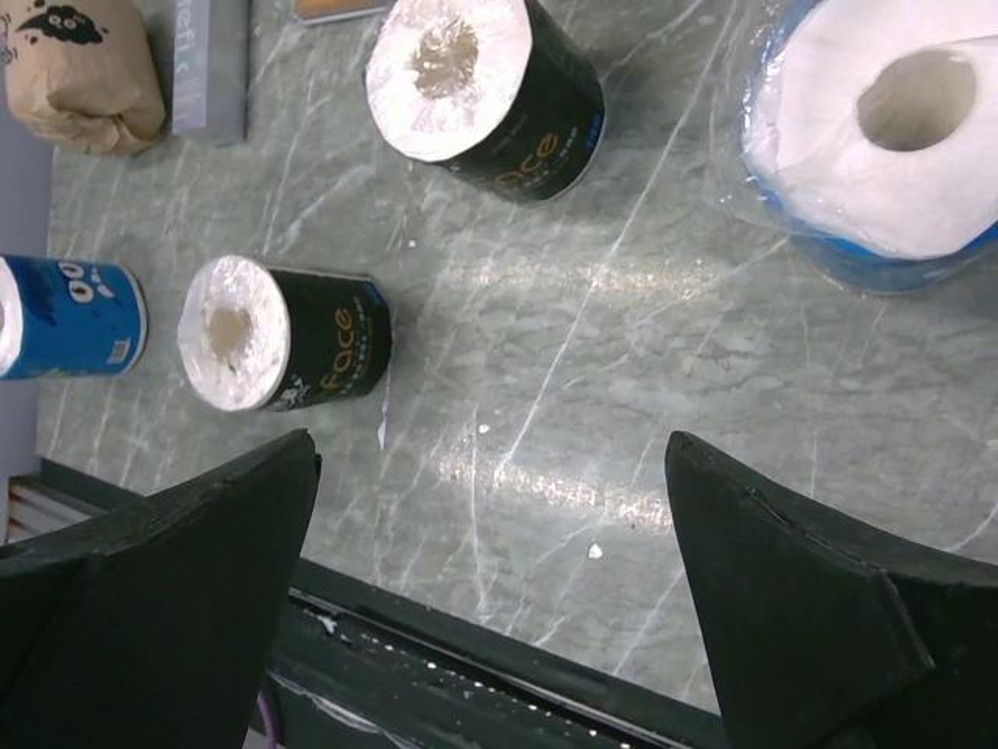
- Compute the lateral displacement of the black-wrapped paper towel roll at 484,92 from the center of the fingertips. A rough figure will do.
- left 0.01 m
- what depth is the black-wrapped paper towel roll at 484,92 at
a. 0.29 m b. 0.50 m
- a. 0.29 m
